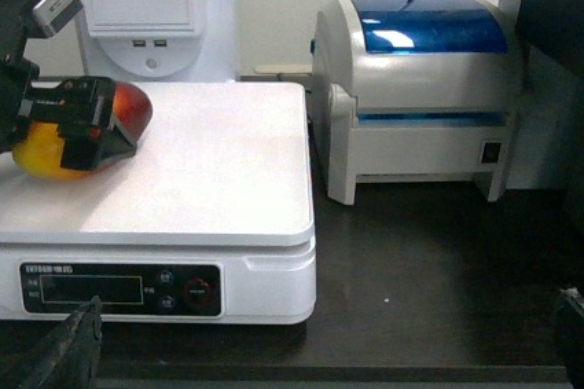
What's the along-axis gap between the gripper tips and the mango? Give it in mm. 254
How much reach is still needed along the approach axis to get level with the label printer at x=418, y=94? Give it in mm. 388
